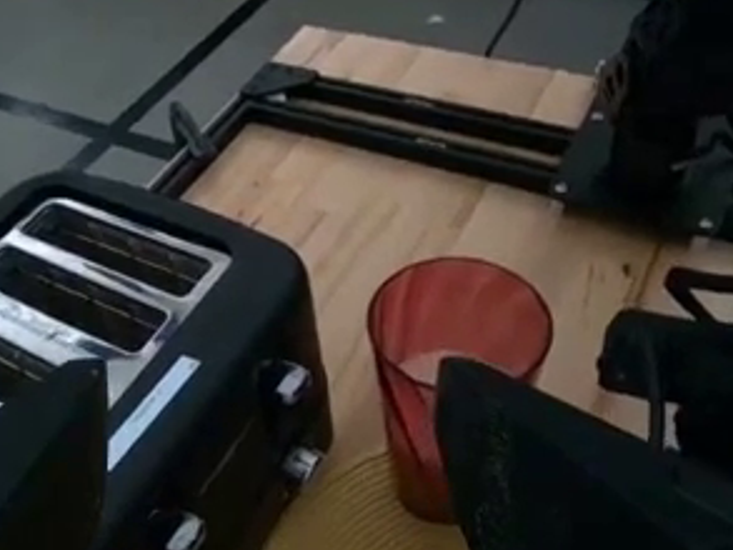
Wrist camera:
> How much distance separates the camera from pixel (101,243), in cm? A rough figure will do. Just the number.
48
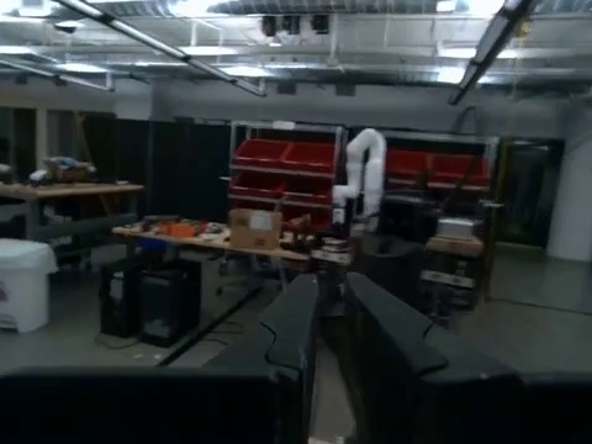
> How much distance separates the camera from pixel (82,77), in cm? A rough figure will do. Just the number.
510
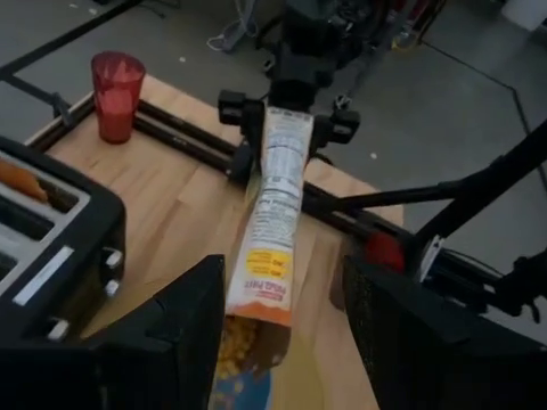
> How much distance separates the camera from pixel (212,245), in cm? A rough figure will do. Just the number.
66
